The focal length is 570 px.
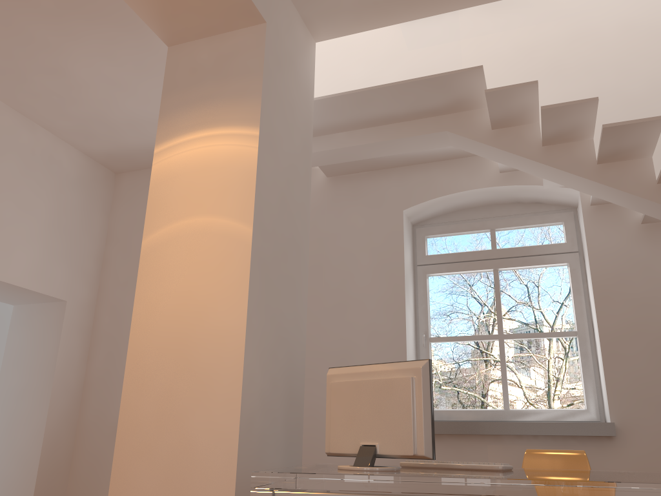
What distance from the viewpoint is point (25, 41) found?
389 centimetres

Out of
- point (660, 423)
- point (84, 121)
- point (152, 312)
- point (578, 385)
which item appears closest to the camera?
point (152, 312)

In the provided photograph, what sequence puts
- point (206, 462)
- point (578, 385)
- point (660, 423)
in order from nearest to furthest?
1. point (206, 462)
2. point (660, 423)
3. point (578, 385)

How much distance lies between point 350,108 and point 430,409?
2.33 m

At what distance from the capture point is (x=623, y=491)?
5.60 ft

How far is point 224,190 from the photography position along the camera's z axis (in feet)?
9.30

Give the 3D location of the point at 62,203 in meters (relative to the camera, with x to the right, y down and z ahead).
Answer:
(-2.38, -0.39, 5.09)

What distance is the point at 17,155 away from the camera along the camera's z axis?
468 centimetres

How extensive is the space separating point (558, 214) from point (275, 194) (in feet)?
8.35

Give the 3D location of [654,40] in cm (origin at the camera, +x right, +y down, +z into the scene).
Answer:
(244, -156, 431)

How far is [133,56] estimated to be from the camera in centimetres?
402

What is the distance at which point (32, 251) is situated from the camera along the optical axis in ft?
15.5

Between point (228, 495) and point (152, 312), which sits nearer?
point (228, 495)

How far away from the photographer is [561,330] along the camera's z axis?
19.2 feet

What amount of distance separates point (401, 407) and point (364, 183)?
9.19 ft

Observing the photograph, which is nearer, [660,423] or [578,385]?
[660,423]

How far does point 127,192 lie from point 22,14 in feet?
7.33

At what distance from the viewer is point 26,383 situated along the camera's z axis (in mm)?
4900

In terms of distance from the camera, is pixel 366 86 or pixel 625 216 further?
pixel 366 86

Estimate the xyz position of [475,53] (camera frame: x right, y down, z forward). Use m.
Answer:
(1.22, -1.63, 4.81)

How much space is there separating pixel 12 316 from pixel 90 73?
2.42 meters

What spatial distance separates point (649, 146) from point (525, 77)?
1.54 meters

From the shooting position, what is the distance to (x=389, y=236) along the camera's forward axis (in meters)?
4.55
